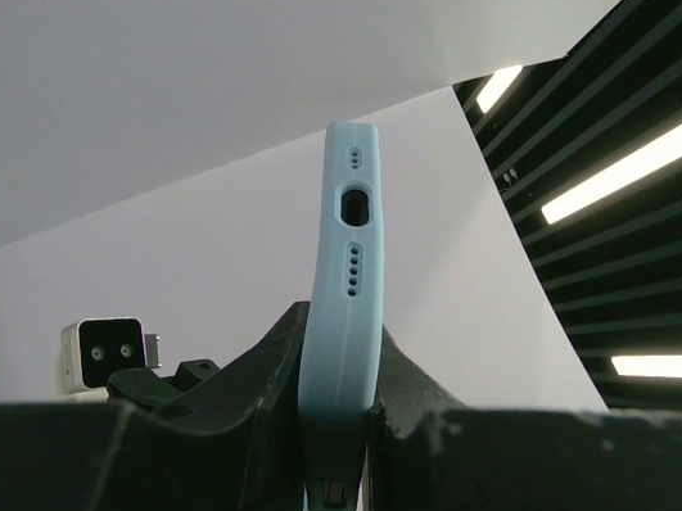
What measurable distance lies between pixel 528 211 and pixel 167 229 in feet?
8.270

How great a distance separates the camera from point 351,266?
97 millimetres

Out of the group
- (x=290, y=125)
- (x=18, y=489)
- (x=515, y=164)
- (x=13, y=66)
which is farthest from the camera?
(x=515, y=164)

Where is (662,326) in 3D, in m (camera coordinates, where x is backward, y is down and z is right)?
(-2.303, 0.334, 1.505)

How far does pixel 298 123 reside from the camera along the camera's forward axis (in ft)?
2.837

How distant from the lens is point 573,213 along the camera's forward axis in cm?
253.4

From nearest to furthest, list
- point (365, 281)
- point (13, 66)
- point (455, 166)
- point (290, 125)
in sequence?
point (365, 281) → point (13, 66) → point (290, 125) → point (455, 166)

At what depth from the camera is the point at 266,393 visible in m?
0.083

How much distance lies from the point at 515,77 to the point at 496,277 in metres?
2.018

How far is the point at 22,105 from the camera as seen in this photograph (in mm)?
531

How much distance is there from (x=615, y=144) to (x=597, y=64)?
1.188 ft

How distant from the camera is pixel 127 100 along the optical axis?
0.599 metres

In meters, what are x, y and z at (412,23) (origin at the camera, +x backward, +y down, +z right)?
(-0.701, -0.324, 0.101)

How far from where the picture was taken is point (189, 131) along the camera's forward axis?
2.400 feet

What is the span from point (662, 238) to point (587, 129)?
58.8 cm

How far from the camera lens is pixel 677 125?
1.802 meters

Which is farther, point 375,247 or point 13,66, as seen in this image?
point 13,66

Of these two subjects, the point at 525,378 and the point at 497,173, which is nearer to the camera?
the point at 525,378

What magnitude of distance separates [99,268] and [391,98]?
0.586 meters

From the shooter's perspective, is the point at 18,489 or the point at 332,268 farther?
the point at 332,268

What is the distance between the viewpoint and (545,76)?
2.406m

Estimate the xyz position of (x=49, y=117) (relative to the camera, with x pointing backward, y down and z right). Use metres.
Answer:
(-0.567, -0.154, -0.325)
